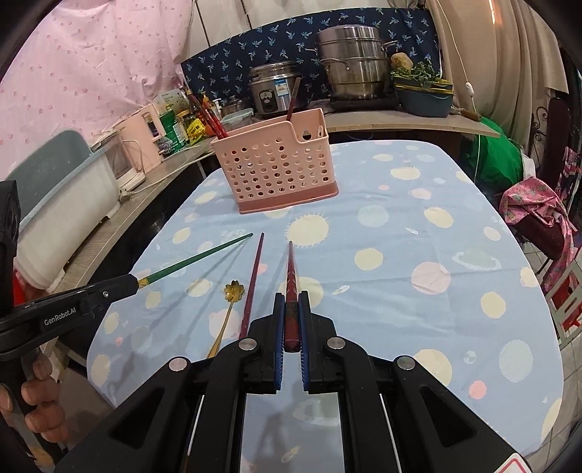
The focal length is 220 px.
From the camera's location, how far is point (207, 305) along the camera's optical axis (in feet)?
0.897

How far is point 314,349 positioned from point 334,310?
0.534 feet

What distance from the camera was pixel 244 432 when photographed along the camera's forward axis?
0.487ft

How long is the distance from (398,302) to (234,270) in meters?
0.215

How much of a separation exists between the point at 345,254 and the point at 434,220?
0.146m

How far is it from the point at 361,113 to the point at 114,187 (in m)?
0.848

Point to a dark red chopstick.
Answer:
(291, 271)

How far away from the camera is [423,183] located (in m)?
0.350

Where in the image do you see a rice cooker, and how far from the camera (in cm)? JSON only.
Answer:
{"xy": [273, 87], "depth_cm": 78.6}

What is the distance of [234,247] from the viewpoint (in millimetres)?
347

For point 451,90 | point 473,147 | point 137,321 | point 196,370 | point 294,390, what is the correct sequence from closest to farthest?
1. point 196,370
2. point 294,390
3. point 137,321
4. point 451,90
5. point 473,147

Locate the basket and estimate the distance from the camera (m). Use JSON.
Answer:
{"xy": [276, 171], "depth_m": 0.352}

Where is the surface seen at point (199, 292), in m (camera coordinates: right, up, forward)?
(-0.130, -0.067, 0.293)

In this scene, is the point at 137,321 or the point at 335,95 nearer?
the point at 137,321

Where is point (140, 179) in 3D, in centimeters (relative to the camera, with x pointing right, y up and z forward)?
(-49.4, 21.2, 58.7)

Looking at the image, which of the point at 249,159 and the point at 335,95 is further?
the point at 335,95

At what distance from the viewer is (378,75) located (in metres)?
0.634

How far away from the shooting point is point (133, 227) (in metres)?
0.604

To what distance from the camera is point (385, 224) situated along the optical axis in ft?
0.975

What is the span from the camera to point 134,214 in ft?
1.431
